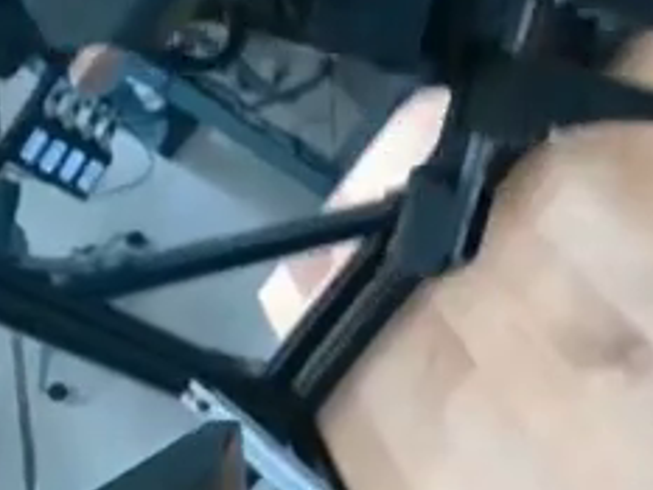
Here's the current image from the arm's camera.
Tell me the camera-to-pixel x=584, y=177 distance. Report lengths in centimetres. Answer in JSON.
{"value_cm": 62.2}

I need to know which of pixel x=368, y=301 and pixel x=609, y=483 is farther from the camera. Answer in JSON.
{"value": "pixel x=368, y=301"}

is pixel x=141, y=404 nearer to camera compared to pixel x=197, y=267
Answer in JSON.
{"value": false}

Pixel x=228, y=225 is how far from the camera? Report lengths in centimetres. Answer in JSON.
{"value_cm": 287.4}

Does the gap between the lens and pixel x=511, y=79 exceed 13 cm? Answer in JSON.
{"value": true}

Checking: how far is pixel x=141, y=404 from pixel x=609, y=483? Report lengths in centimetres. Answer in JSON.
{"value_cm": 248.6}

